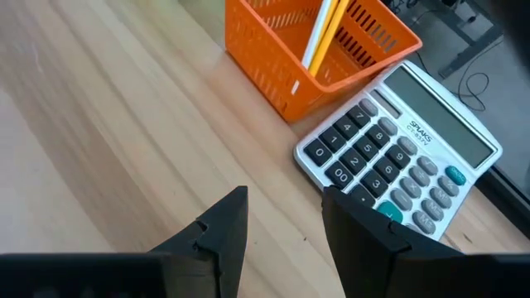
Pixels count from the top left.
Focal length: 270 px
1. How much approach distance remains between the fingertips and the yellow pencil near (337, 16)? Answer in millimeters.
166 millimeters
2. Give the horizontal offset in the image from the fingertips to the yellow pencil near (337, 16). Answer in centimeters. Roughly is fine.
right 5 centimeters
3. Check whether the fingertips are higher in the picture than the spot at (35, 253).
yes
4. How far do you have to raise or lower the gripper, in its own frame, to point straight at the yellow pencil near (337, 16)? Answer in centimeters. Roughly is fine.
up 8 centimeters
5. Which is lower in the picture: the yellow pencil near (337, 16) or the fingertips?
the fingertips
